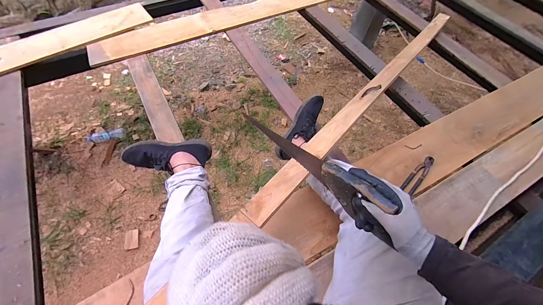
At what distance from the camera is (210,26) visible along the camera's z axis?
124.9cm

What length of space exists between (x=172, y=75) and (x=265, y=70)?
1.437 metres

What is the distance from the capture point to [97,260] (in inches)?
55.62

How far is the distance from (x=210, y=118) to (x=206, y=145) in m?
1.185

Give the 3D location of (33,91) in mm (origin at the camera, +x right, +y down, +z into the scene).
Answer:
(-2014, -515, 1967)

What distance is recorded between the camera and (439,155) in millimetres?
894

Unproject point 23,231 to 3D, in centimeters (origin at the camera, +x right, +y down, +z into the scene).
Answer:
(-78.3, 24.8, 73.2)

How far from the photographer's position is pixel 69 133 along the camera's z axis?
5.840 feet

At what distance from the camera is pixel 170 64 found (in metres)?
2.237

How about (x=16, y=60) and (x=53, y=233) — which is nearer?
(x=16, y=60)

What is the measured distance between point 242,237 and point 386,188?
30.3 centimetres

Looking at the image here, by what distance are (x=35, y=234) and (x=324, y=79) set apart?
219.4cm

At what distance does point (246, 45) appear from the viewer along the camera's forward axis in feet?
3.881

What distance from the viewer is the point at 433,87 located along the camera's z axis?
2.202m

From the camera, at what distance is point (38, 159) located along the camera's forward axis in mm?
1719

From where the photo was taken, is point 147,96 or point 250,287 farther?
point 147,96

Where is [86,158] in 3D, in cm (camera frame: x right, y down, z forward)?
(-132.3, 4.4, 166.3)

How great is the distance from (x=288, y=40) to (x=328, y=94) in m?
0.857

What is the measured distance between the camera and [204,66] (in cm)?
227.6

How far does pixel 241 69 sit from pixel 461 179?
2.010 meters

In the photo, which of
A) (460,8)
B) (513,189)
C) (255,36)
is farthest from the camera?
(255,36)

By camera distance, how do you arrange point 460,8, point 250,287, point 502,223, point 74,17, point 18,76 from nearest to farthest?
point 250,287 < point 502,223 < point 18,76 < point 74,17 < point 460,8

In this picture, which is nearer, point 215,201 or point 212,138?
point 215,201
